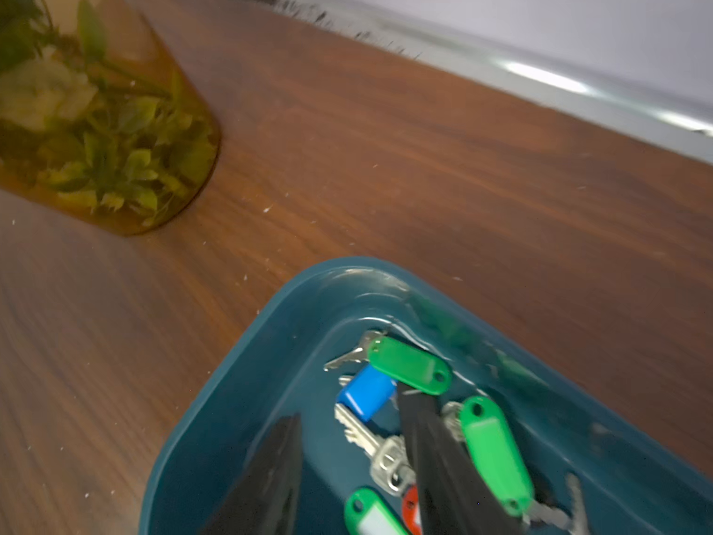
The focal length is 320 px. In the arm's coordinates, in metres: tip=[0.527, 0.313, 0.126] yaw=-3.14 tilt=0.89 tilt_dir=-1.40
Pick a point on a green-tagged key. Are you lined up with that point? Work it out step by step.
Green-tagged key: at (413, 366)
Going straight down, the gripper lands at: (377, 419)
Offset right in the picture ≈ 0.023 m
Offset up in the picture ≈ 0.027 m
Picture right, in the arm's axes = (cos(yaw), sin(yaw)) = (cos(-3.14), sin(-3.14)) = (-1.000, -0.002)
Picture up, in the arm's axes = (-sin(yaw), cos(yaw)) = (0.002, -1.000)
Move = offset right · picture right + offset up · picture up = 0.023 · (-1.000, -0.002) + 0.027 · (0.002, -1.000) = (-0.023, -0.027) m
Goal = tip + move = (0.527, 0.313) + (-0.023, -0.027) = (0.504, 0.286) m
Distance to move = √((-0.023)² + (-0.027)²) = 0.035 m
Lined up (within 0.02 m)? 0.035 ≥ 0.02, so no
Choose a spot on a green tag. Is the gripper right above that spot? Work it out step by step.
Green tag: at (360, 504)
Going straight down, the gripper lands at: (377, 419)
Offset right in the picture ≈ -0.011 m
Offset up in the picture ≈ -0.041 m
Picture right, in the arm's axes = (cos(yaw), sin(yaw)) = (cos(-3.14), sin(-3.14)) = (-1.000, -0.002)
Picture up, in the arm's axes = (-sin(yaw), cos(yaw)) = (0.002, -1.000)
Move = offset right · picture right + offset up · picture up = -0.011 · (-1.000, -0.002) + (-0.041) · (0.002, -1.000) = (0.011, 0.041) m
Goal = tip + move = (0.527, 0.313) + (0.011, 0.041) = (0.538, 0.354) m
Distance to move = √(0.011² + 0.041²) = 0.042 m
Lined up (within 0.02 m)? 0.042 ≥ 0.02, so no
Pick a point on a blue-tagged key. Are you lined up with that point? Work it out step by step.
Blue-tagged key: at (370, 389)
Going straight down, the gripper lands at: (377, 419)
Offset right in the picture ≈ -0.003 m
Offset up in the picture ≈ 0.015 m
Picture right, in the arm's axes = (cos(yaw), sin(yaw)) = (cos(-3.14), sin(-3.14)) = (-1.000, -0.002)
Picture up, in the arm's axes = (-sin(yaw), cos(yaw)) = (0.002, -1.000)
Move = offset right · picture right + offset up · picture up = -0.003 · (-1.000, -0.002) + 0.015 · (0.002, -1.000) = (0.003, -0.015) m
Goal = tip + move = (0.527, 0.313) + (0.003, -0.015) = (0.530, 0.298) m
Distance to move = √(0.003² + (-0.015)²) = 0.015 m
Lined up (within 0.02 m)? 0.015 < 0.02, so yes
